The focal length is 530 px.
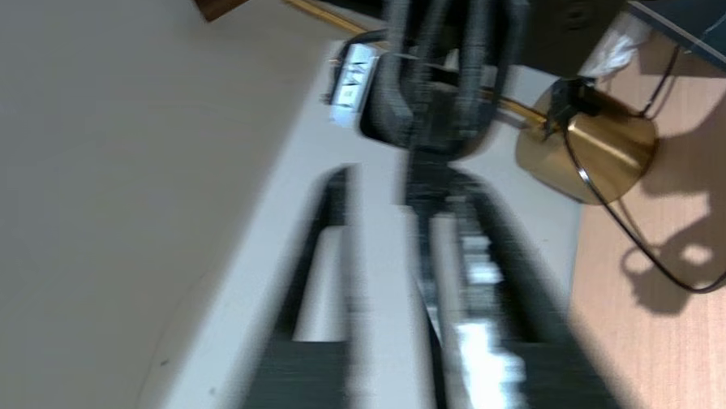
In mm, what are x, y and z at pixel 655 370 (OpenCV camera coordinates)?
(258, 147, 473)

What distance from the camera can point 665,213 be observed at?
1.786 feet

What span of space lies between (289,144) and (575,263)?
0.339 meters

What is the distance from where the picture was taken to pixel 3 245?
17.96 inches

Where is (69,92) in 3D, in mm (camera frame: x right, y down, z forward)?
(-295, -113, 528)

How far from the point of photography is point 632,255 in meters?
0.568

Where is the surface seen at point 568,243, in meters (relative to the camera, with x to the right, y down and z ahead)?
(0.229, 0.043, 0.602)

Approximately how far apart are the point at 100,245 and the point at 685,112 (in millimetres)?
606

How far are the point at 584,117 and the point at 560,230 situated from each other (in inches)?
5.05

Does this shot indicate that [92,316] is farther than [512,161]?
No

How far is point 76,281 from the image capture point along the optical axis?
460mm

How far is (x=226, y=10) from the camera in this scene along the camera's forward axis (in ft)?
1.950

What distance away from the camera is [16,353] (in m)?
0.423

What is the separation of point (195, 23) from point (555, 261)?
48.2cm

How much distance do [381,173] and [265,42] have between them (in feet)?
0.679

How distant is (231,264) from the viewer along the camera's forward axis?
0.493m

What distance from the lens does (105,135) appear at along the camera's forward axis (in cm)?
52.0

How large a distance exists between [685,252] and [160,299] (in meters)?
0.483

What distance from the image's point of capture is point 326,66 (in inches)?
24.52
